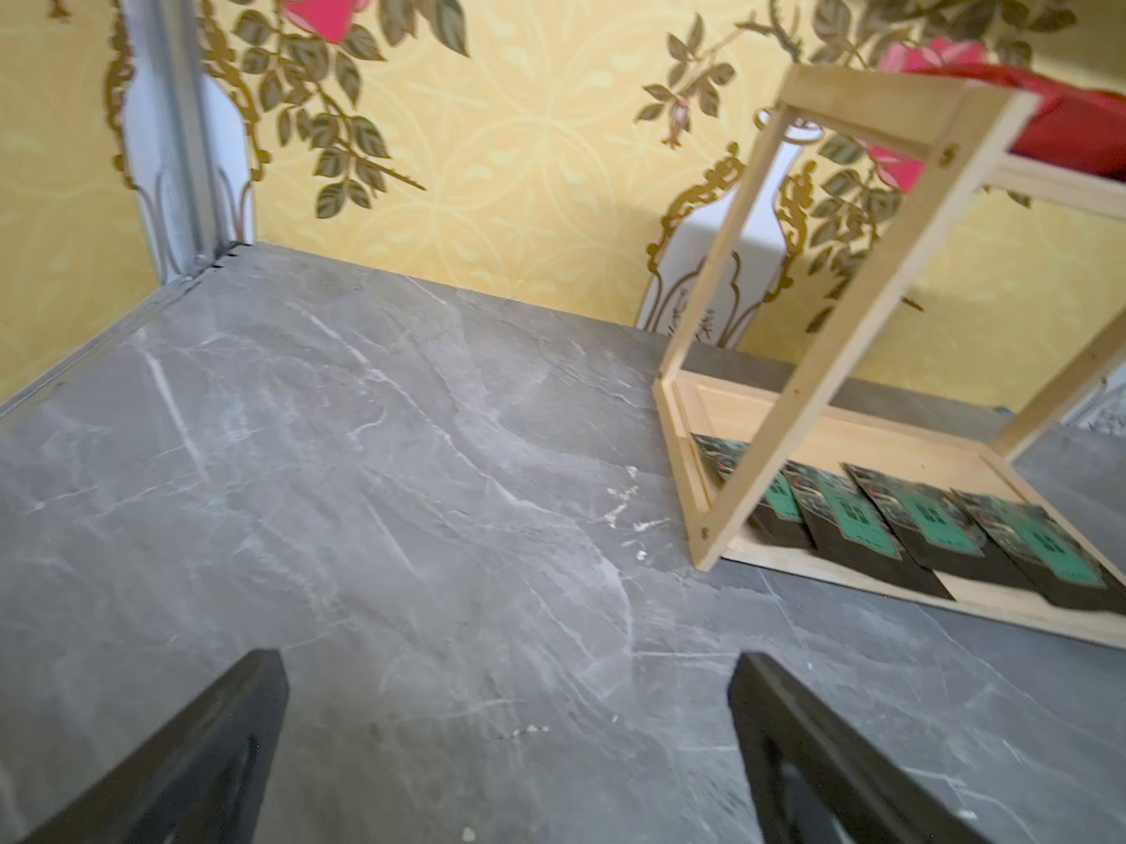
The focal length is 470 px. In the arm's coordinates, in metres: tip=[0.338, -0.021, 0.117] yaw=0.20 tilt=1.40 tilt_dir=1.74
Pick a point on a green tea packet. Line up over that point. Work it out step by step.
Green tea packet: at (850, 533)
Going straight down, the gripper lands: below the image
Gap right in the image ≈ 0.231 m
Gap up in the image ≈ 0.139 m
Image right, in the arm's axes = (cos(yaw), sin(yaw)) = (cos(0.20), sin(0.20)) = (0.980, 0.199)
Image up, in the arm's axes = (-sin(yaw), cos(yaw)) = (-0.199, 0.980)
Move = gap right * image right + gap up * image up = 0.231 * (0.980, 0.199) + 0.139 * (-0.199, 0.980) = (0.199, 0.182) m
Target = tip + move = (0.338, -0.021) + (0.199, 0.182) = (0.537, 0.161) m
Distance to move = sqrt(0.199^2 + 0.182^2) = 0.270 m
Lined up before the move (within 0.02 m)? 0.270 >= 0.02, so no
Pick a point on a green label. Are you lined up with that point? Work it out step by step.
Green label: at (940, 530)
Going straight down, the gripper lands: below the image
Gap right in the image ≈ 0.309 m
Gap up in the image ≈ 0.156 m
Image right, in the arm's axes = (cos(yaw), sin(yaw)) = (cos(0.20), sin(0.20)) = (0.980, 0.199)
Image up, in the arm's axes = (-sin(yaw), cos(yaw)) = (-0.199, 0.980)
Move = gap right * image right + gap up * image up = 0.309 * (0.980, 0.199) + 0.156 * (-0.199, 0.980) = (0.272, 0.214) m
Target = tip + move = (0.338, -0.021) + (0.272, 0.214) = (0.610, 0.193) m
Distance to move = sqrt(0.272^2 + 0.214^2) = 0.346 m
Lined up (within 0.02 m)? 0.346 >= 0.02, so no
